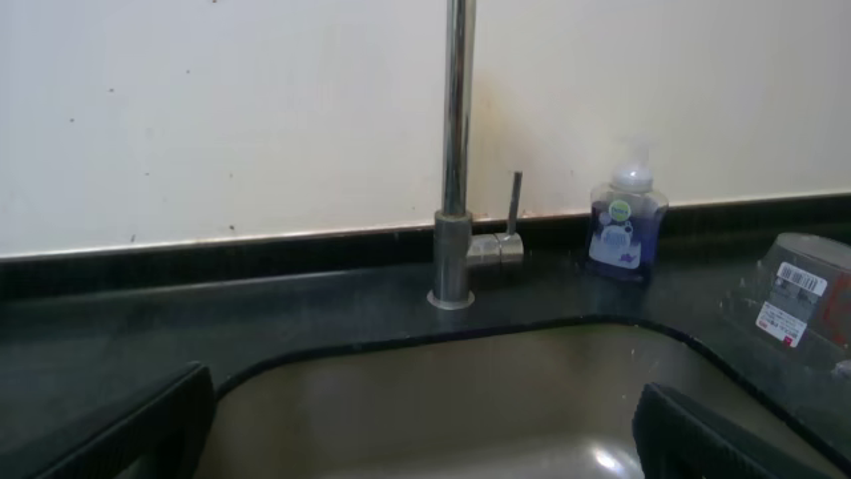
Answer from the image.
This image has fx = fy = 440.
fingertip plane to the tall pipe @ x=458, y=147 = 33.8 centimetres
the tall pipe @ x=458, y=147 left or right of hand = right
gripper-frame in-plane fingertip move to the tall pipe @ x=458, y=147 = right by 2.6 centimetres, down by 3.9 centimetres
